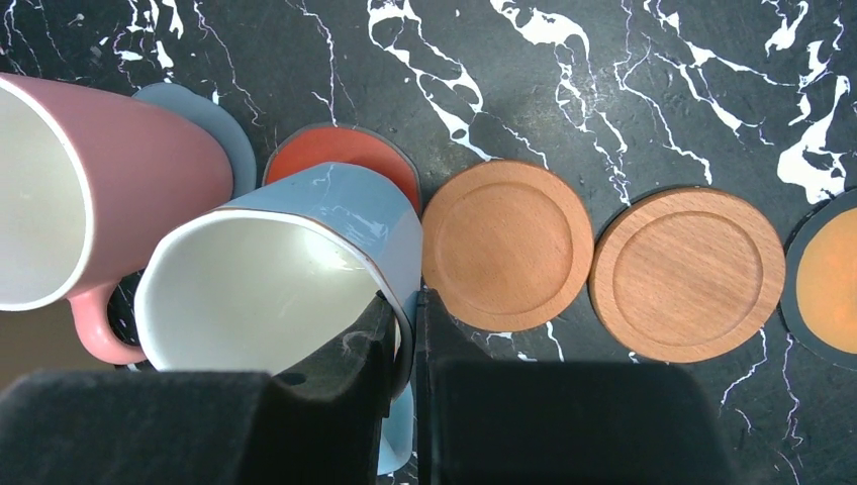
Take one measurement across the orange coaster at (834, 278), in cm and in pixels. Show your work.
Actual size ~ 7.4 cm
Edge pixels: (818, 211), (818, 355)
Apparent size = 355 - 211 = 144 px
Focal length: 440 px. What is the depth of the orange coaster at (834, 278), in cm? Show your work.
Depth = focal length * actual size / apparent size = 440 * 7.4 / 144 = 22.6 cm
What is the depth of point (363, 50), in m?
0.220
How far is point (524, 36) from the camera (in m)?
0.208
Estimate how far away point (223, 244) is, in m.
0.145
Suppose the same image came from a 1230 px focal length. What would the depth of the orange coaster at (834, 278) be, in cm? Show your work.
Depth = focal length * actual size / apparent size = 1230 * 7.4 / 144 = 63.2 cm
